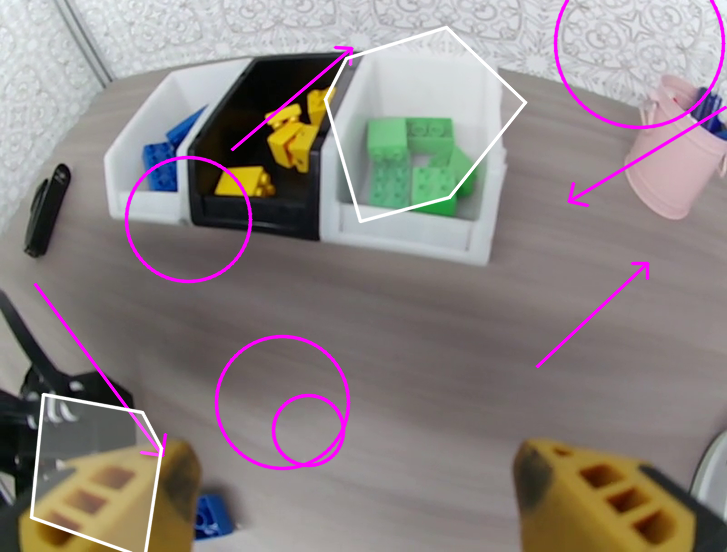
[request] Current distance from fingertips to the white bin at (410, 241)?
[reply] 7.3 inches
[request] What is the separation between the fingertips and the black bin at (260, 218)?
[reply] 9.1 inches
